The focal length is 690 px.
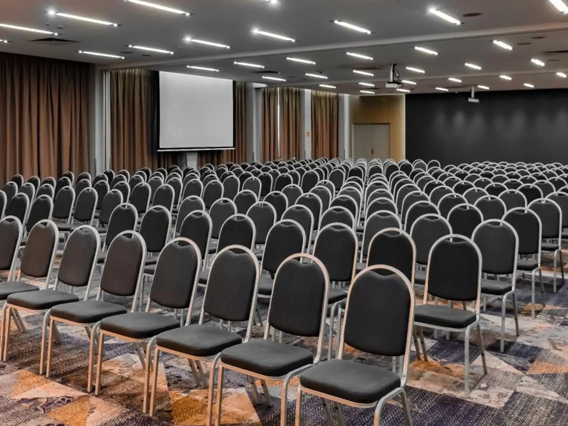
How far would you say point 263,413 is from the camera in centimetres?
424

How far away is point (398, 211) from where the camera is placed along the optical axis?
9.02 meters

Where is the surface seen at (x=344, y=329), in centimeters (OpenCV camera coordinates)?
(32, 63, 383)

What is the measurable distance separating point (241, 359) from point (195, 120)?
17157mm

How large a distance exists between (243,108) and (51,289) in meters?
17.7

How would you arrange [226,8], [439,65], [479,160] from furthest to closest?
1. [479,160]
2. [439,65]
3. [226,8]

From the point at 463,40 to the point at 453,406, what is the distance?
10.0 meters

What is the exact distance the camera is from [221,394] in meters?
3.89

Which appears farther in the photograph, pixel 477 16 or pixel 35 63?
pixel 35 63

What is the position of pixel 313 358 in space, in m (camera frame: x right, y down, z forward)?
(0.16, 0.82, 3.95)

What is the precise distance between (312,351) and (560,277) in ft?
15.3

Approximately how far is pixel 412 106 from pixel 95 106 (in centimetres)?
1721

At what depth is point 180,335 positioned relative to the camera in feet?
13.5

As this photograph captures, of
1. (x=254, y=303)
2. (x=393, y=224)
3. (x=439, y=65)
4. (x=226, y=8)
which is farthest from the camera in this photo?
(x=439, y=65)

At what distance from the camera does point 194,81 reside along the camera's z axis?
66.0 feet

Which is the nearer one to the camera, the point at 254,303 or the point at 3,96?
the point at 254,303

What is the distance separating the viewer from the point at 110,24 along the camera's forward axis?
35.9 feet

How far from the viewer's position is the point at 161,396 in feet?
14.7

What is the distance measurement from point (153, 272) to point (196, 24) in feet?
19.2

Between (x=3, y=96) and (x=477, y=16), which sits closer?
(x=477, y=16)

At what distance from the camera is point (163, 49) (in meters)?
14.1

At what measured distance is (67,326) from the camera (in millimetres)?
6042

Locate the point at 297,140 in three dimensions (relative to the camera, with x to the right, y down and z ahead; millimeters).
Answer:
(506, -2831, 27113)
